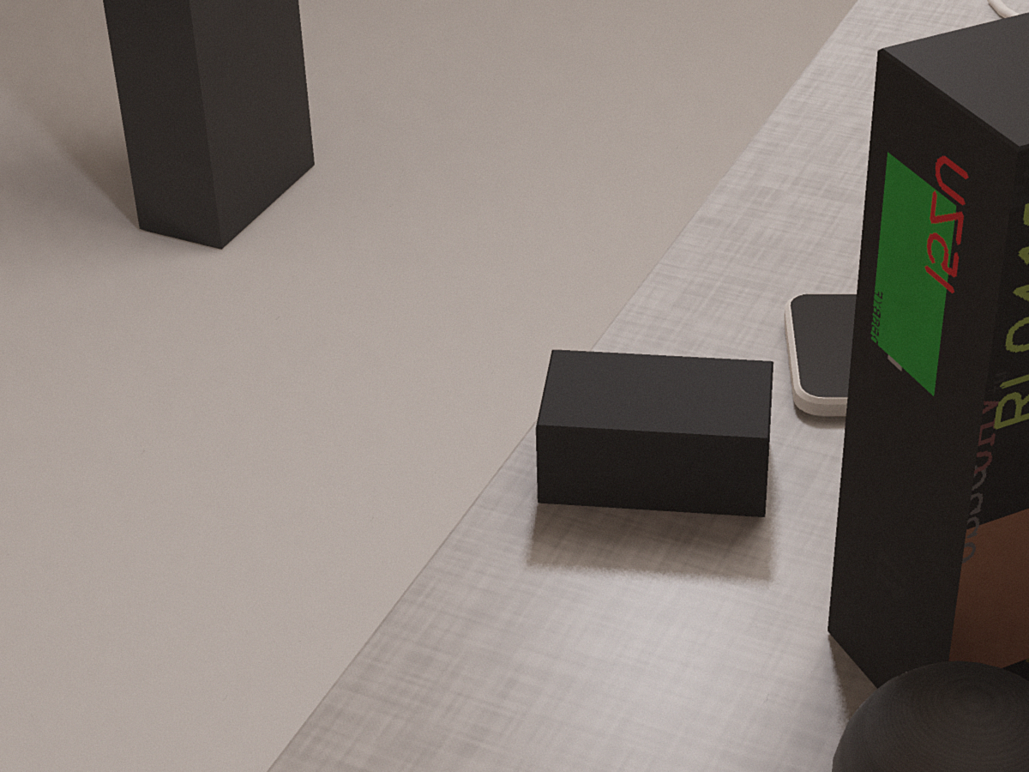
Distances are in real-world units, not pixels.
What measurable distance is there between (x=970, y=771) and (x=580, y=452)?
20.3 cm

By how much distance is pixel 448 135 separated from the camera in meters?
2.417

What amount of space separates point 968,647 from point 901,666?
0.030 m

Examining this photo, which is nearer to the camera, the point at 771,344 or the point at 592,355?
the point at 592,355

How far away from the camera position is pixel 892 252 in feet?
1.687

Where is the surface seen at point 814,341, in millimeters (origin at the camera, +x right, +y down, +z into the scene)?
(109, -16, 722)

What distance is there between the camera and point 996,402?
1.624ft

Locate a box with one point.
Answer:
(655,432)

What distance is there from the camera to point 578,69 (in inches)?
100.41

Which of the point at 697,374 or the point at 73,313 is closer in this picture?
the point at 697,374

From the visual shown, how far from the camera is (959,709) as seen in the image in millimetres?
490

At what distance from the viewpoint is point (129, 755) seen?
1.594 metres

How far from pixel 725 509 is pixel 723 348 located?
0.097 m

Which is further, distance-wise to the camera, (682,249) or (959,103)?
(682,249)

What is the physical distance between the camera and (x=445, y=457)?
1899 mm

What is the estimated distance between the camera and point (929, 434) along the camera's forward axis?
521 mm

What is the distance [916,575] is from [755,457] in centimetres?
10.2

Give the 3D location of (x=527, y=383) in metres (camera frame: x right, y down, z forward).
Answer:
(0.013, -0.002, 1.993)
